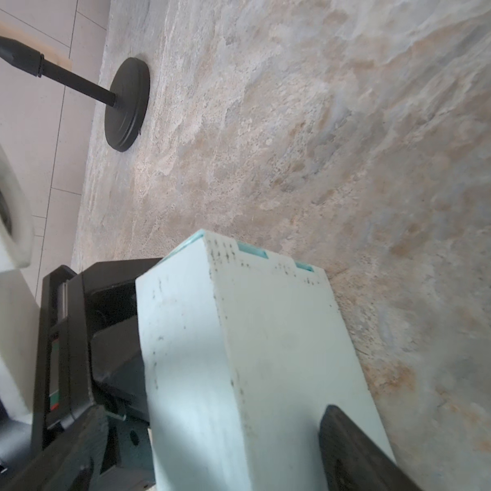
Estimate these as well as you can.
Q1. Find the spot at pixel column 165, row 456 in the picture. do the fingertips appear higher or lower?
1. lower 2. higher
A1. 2

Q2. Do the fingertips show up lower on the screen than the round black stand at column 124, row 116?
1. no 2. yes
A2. 2

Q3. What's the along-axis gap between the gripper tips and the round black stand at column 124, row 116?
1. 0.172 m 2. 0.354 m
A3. 2

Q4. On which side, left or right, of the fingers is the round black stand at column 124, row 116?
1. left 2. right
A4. 1

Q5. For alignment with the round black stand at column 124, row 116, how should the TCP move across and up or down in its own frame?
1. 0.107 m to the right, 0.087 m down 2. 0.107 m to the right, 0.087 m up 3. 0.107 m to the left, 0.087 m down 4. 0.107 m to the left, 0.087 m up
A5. 4

